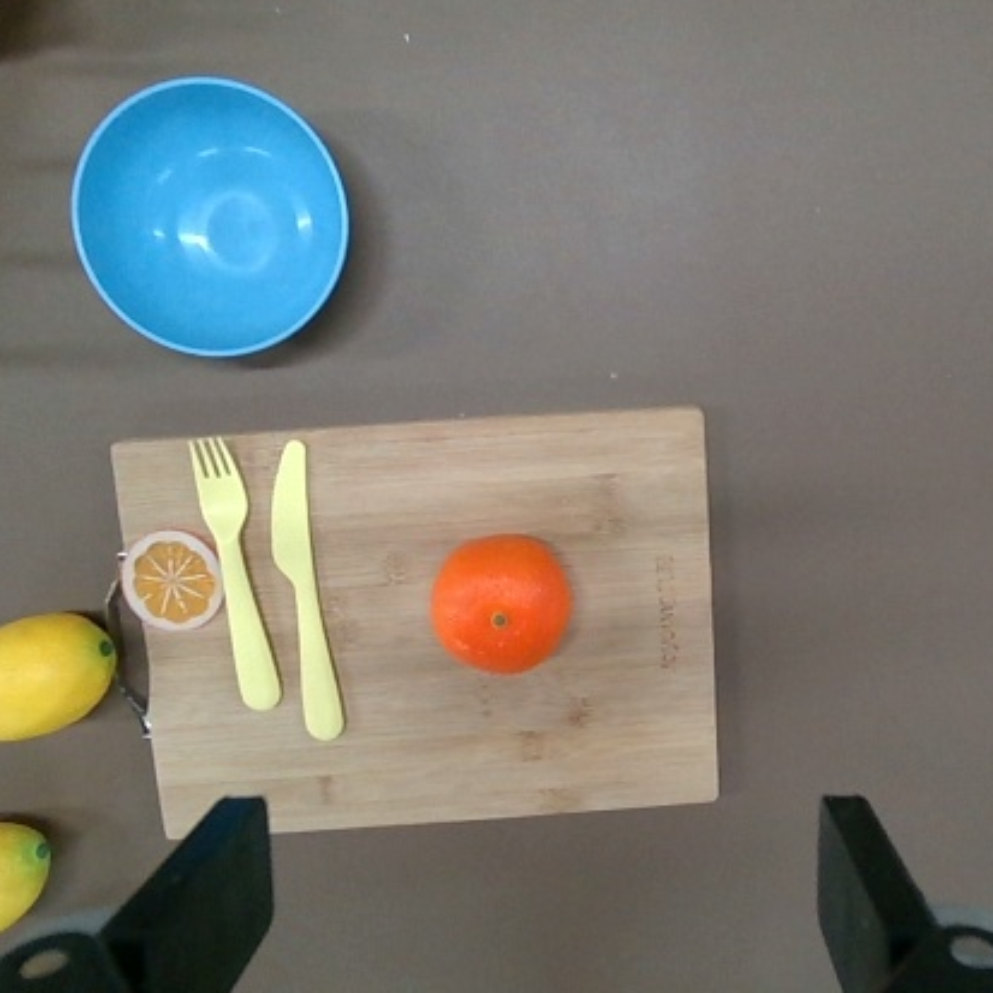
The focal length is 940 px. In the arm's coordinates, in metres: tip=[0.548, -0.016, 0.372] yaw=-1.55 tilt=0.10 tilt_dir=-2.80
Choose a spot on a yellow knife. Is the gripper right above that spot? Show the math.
Yellow knife: pixel (292, 496)
Going straight down, the gripper lands at: (568, 460)
Gap right in the image ≈ -0.154 m
Gap up in the image ≈ -0.016 m
Image right, in the arm's axes = (cos(yaw), sin(yaw)) = (cos(-1.55), sin(-1.55)) = (0.021, -1.000)
Image up, in the arm's axes = (-sin(yaw), cos(yaw)) = (1.000, 0.021)
Move = gap right × image right + gap up × image up = -0.154 × (0.021, -1.000) + (-0.016) × (1.000, 0.021) = (-0.019, 0.154) m
Goal = tip + move = (0.548, -0.016) + (-0.019, 0.154) = (0.529, 0.138) m
Distance to move = √((-0.019)² + 0.154²) = 0.155 m
Lined up (within 0.02 m)? 0.155 ≥ 0.02, so no
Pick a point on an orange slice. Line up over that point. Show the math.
Orange slice: pixel (174, 587)
Going straight down, the gripper lands at: (568, 460)
Gap right in the image ≈ -0.223 m
Gap up in the image ≈ -0.065 m
Image right, in the arm's axes = (cos(yaw), sin(yaw)) = (cos(-1.55), sin(-1.55)) = (0.021, -1.000)
Image up, in the arm's axes = (-sin(yaw), cos(yaw)) = (1.000, 0.021)
Move = gap right × image right + gap up × image up = -0.223 × (0.021, -1.000) + (-0.065) × (1.000, 0.021) = (-0.070, 0.222) m
Goal = tip + move = (0.548, -0.016) + (-0.070, 0.222) = (0.478, 0.206) m
Distance to move = √((-0.070)² + 0.222²) = 0.233 m
Lined up before moving (within 0.02 m)? 0.233 ≥ 0.02, so no
